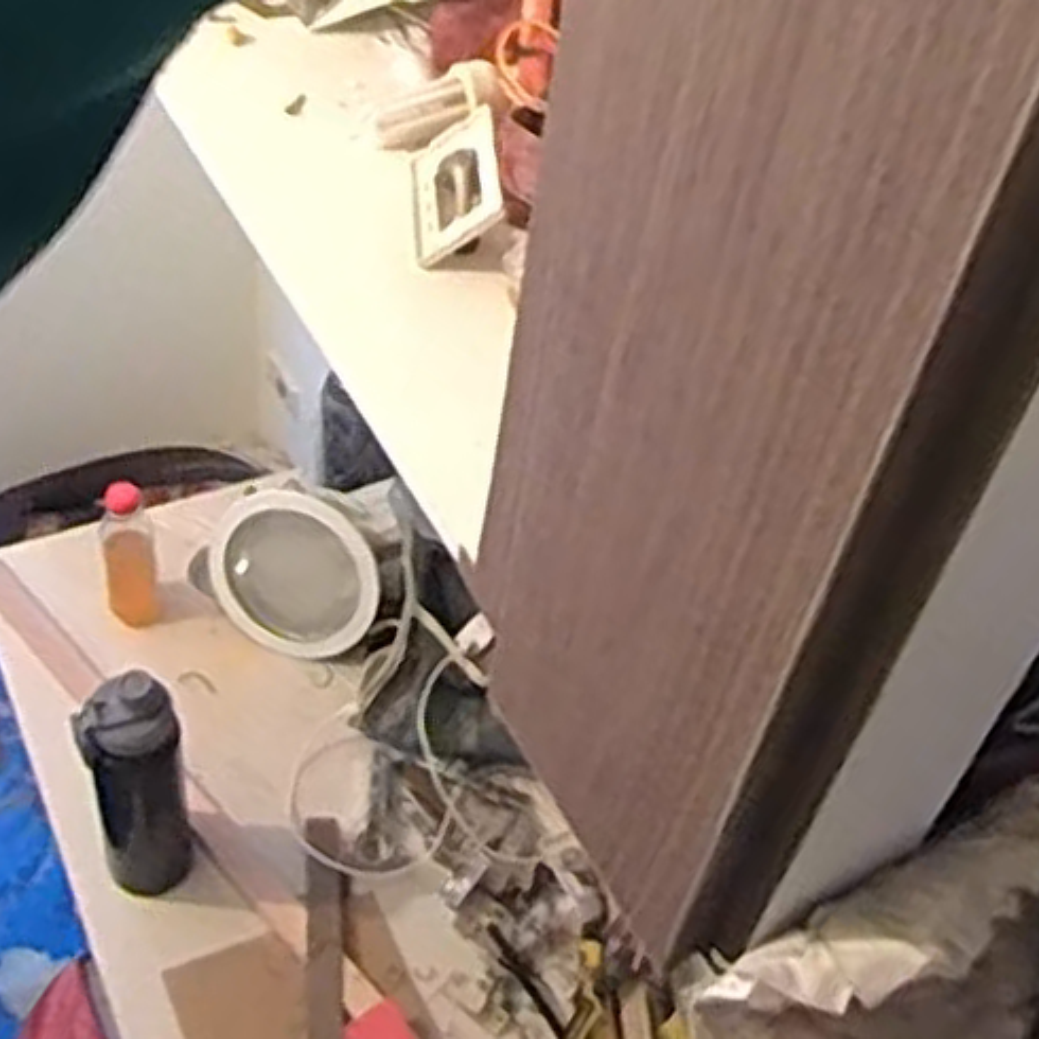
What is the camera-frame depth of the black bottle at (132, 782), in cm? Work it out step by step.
Opposite edges: (112, 676), (169, 890)
Actual span across the view ≈ 19.3 cm
Span in the image = sqrt((169 - 112)^2 + (890 - 676)^2) = 221 px
Focal length ≈ 1370 px
Distance = focal length * actual span / span in the image = 1370 * 19.3 / 221 = 119.6 cm
